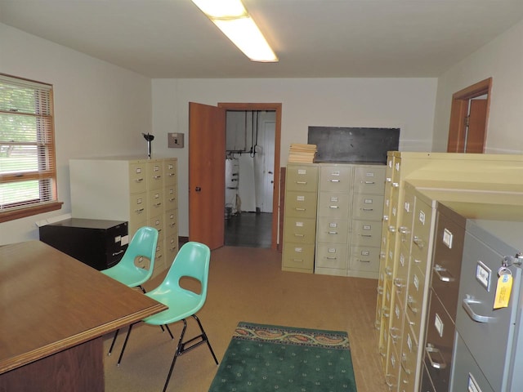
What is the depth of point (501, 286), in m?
0.891
